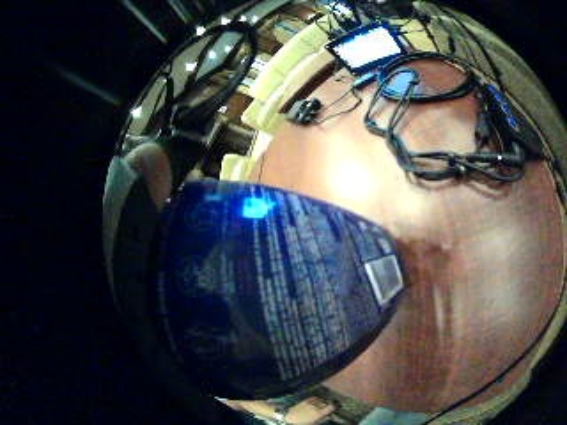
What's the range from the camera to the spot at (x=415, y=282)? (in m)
0.107
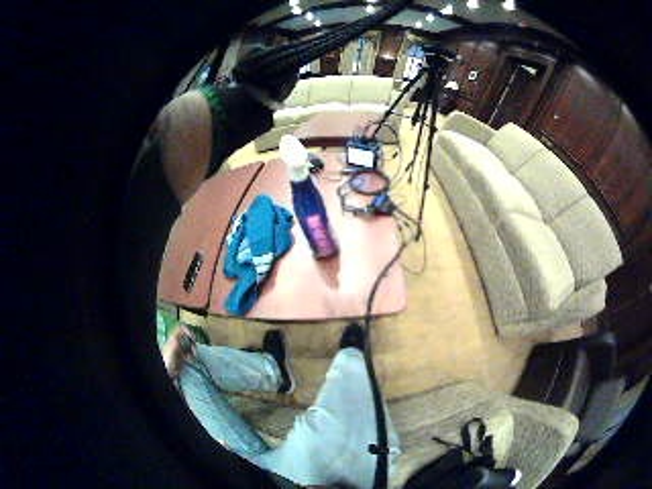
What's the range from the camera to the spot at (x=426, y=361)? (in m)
0.706
